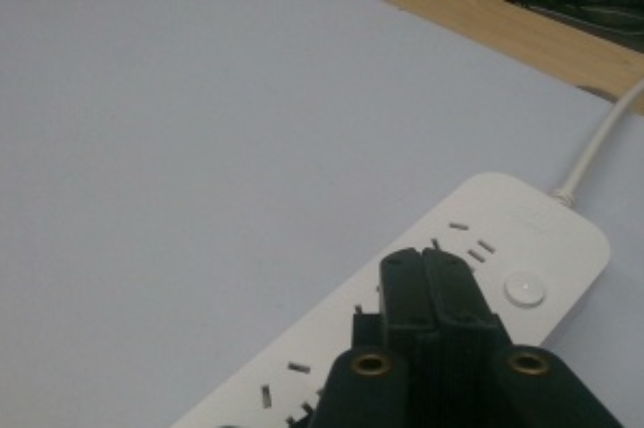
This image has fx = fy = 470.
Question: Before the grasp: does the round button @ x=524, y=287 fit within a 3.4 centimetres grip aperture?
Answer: Yes.

